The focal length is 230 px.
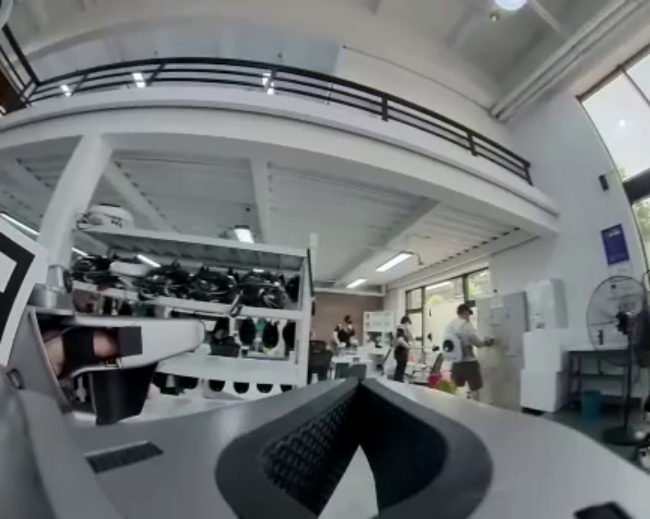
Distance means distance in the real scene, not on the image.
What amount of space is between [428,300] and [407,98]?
4.44 m

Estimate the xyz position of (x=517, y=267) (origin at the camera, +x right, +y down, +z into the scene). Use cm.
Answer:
(295.7, 10.9, 275.2)

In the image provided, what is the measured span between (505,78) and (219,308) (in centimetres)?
570.5

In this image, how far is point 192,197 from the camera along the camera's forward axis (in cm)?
289.9

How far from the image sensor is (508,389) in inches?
85.31

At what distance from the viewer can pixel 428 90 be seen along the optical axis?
2827 mm

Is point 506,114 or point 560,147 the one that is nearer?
point 560,147

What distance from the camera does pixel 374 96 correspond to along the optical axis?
2.33 m

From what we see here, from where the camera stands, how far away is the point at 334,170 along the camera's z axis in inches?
74.10

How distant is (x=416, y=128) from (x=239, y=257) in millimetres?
2337

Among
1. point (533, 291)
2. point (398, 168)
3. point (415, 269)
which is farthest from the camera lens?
point (415, 269)

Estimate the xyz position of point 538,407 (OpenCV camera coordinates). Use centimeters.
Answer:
(246.1, 178.6, 165.5)

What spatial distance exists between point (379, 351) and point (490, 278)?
3.60 m

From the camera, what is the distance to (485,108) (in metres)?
3.05

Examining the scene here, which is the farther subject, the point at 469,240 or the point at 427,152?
the point at 469,240

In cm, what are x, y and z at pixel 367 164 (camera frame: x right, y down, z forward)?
(32.5, -78.2, 175.2)

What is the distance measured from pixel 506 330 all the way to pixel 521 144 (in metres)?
3.17

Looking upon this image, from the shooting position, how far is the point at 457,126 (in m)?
2.42

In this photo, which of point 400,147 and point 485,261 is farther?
point 485,261

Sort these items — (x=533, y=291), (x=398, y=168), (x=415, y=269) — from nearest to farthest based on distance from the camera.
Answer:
1. (x=398, y=168)
2. (x=533, y=291)
3. (x=415, y=269)

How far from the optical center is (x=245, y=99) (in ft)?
5.20

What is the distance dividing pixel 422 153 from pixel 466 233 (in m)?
1.97

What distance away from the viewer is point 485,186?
78.25 inches
